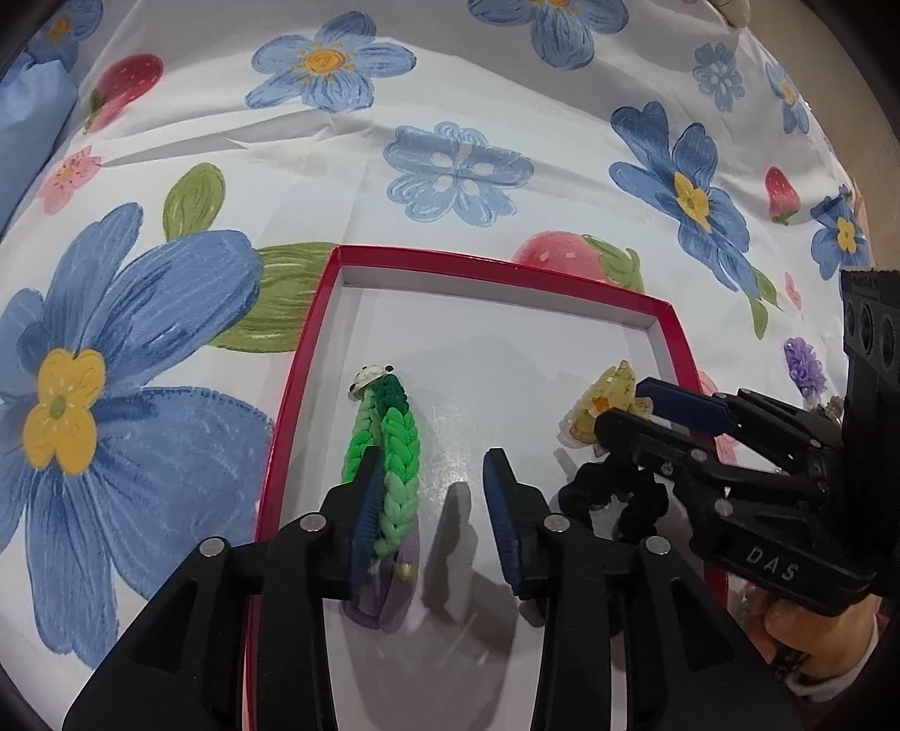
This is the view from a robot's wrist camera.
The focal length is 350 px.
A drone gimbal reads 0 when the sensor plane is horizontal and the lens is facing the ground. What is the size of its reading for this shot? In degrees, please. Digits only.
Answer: 31
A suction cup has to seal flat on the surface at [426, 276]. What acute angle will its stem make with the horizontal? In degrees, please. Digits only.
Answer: 27
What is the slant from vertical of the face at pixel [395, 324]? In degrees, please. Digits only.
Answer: 85
